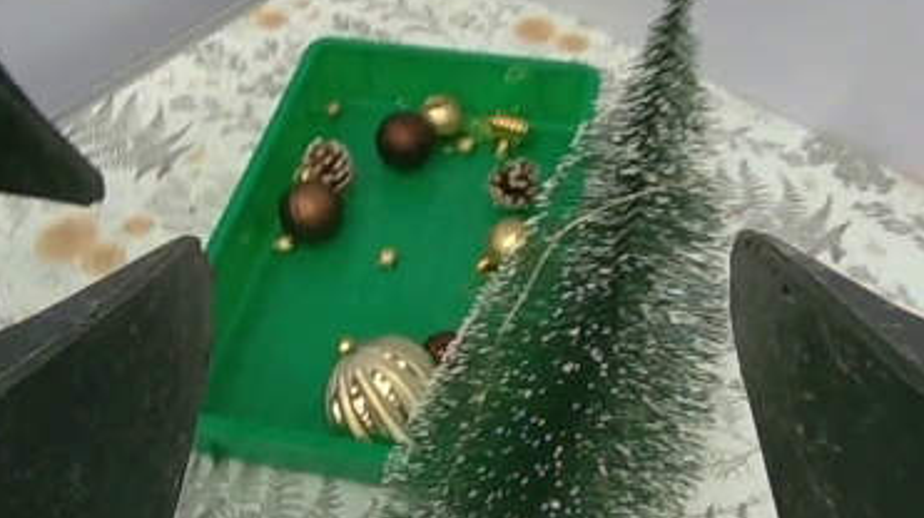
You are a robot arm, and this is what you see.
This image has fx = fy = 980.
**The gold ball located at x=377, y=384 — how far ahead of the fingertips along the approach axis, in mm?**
176 millimeters

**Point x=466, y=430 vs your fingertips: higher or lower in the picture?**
lower

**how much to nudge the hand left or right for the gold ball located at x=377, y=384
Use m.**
left: 0.057 meters

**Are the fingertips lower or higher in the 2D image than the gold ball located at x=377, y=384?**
higher

